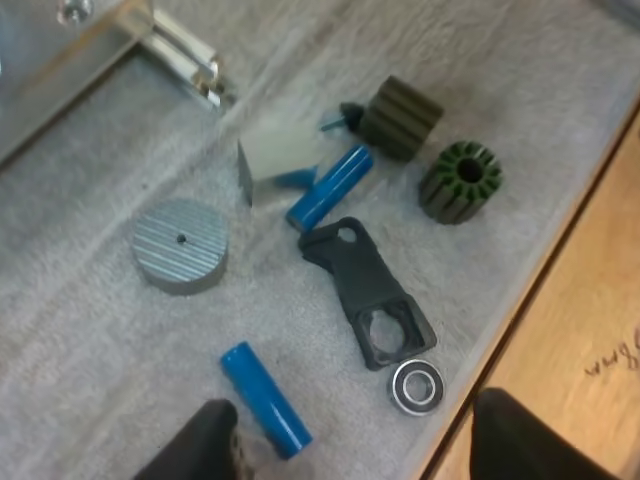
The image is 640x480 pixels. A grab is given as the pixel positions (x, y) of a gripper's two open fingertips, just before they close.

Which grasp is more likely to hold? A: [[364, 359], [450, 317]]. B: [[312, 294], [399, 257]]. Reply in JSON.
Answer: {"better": "B", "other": "off_balance"}

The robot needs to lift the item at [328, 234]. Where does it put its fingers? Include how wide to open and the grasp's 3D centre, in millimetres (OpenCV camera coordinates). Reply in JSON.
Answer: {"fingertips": [[276, 260], [392, 236]], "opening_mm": 74, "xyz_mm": [2, -2, 369]}

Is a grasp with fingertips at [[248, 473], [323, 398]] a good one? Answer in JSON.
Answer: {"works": true}

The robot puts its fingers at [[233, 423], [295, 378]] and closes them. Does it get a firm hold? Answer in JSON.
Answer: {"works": true}

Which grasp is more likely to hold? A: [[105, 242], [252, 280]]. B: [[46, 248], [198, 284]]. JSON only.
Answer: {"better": "A", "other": "finger_hits_object"}

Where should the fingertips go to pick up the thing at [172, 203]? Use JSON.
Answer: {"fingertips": [[118, 265], [245, 239]]}

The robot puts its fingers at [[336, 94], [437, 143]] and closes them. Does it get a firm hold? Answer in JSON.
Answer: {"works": true}

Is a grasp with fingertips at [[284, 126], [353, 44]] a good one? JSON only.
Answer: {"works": false, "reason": "misses"}

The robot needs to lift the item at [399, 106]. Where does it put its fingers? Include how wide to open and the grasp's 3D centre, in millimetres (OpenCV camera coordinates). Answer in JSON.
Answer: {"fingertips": [[365, 176], [424, 86]], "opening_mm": 81, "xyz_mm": [41, -79, 398]}

